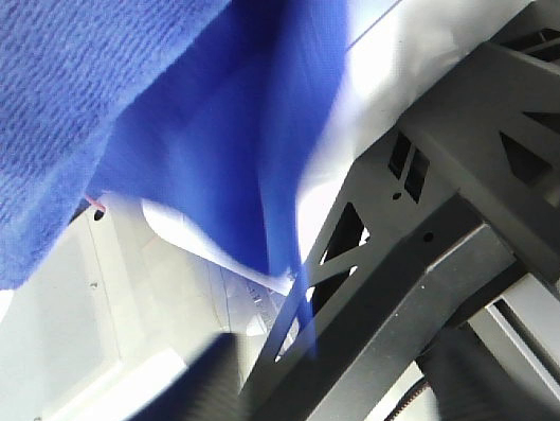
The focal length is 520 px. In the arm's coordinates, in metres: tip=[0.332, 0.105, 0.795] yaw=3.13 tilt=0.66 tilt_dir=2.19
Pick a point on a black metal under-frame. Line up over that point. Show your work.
Black metal under-frame: pixel (508, 213)
Spot straight below the gripper: (247, 185)
Error right in the picture ≈ 0.128 m
Error up in the picture ≈ -0.078 m
Picture right, in the arm's axes = (cos(yaw), sin(yaw)) = (cos(3.13), sin(3.13)) = (-1.000, 0.012)
Picture up, in the arm's axes = (-sin(yaw), cos(yaw)) = (-0.012, -1.000)
Move = error right * picture right + error up * picture up = 0.128 * (-1.000, 0.012) + (-0.078) * (-0.012, -1.000) = (-0.127, 0.080) m
Goal = tip + move = (0.332, 0.105) + (-0.127, 0.080) = (0.205, 0.185) m
Length of the move = sqrt((-0.127)^2 + 0.080^2) = 0.150 m
Already lined up (within 0.02 m)? 0.150 >= 0.02, so no
